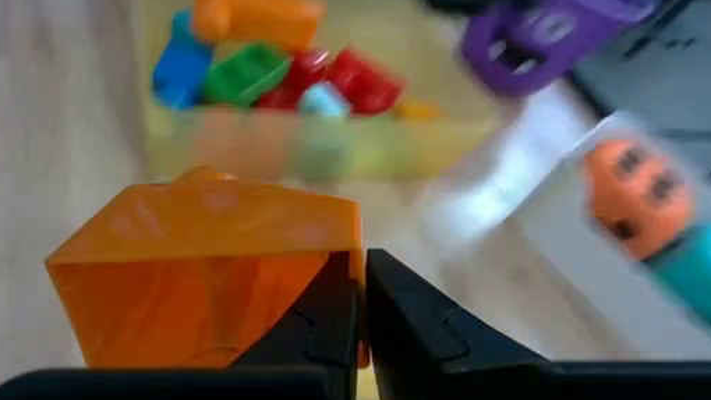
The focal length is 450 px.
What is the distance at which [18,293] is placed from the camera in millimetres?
209

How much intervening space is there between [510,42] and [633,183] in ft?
0.666

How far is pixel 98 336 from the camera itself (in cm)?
10.3

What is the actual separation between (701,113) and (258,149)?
4061 millimetres

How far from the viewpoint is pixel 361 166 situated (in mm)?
340

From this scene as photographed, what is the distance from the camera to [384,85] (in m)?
0.383

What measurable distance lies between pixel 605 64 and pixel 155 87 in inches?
143.96

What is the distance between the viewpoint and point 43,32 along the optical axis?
0.311 m

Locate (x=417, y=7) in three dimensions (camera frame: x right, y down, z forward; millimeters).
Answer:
(58, -183, 434)

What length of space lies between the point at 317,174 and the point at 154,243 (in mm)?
243

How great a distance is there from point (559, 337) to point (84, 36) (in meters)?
0.416

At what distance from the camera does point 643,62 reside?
3.596m

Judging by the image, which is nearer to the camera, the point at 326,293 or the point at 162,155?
the point at 326,293

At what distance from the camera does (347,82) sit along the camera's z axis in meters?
0.378

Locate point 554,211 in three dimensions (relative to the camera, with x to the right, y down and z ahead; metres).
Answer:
(0.150, 0.008, 0.355)

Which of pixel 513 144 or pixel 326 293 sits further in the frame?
pixel 513 144

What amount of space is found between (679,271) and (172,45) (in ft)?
1.286

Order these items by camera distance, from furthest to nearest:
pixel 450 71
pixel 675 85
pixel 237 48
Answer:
1. pixel 675 85
2. pixel 450 71
3. pixel 237 48

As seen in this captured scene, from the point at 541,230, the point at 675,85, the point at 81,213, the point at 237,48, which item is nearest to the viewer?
the point at 81,213

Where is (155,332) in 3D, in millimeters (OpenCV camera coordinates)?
(-49, 32, 108)

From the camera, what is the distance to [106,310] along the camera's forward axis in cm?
10.3

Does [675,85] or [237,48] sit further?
[675,85]

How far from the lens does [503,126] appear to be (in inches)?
19.22
